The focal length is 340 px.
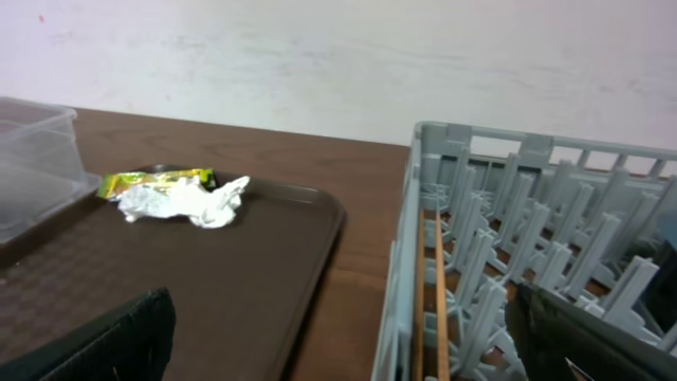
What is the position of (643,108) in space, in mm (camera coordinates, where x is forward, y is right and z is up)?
(508, 460, 120)

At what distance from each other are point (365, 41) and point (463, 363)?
1.517 feet

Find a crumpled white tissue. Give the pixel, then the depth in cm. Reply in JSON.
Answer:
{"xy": [189, 203], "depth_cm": 38.8}

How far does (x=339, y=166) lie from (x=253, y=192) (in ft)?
0.468

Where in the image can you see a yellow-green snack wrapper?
(153,181)

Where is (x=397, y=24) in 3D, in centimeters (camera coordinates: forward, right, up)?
(51.7, 9.4, 24.8)

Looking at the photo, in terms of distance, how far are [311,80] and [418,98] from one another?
0.181 metres

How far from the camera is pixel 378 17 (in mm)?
516

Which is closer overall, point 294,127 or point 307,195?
point 307,195

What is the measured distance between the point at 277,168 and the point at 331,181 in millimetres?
86

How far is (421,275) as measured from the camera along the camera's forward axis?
1.013 feet

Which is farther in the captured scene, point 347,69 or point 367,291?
point 347,69

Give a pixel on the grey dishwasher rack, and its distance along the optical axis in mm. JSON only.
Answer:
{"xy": [445, 143], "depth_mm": 435}

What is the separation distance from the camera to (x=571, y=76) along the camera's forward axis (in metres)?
0.507

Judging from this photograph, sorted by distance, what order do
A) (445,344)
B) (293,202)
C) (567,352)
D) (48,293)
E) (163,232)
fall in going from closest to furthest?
(567,352) < (445,344) < (48,293) < (163,232) < (293,202)

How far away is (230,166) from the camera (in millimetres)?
512

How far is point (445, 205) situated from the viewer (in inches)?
16.57

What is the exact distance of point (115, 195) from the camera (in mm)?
405

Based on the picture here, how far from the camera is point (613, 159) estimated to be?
421 mm

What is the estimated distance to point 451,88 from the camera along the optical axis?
54.6 cm
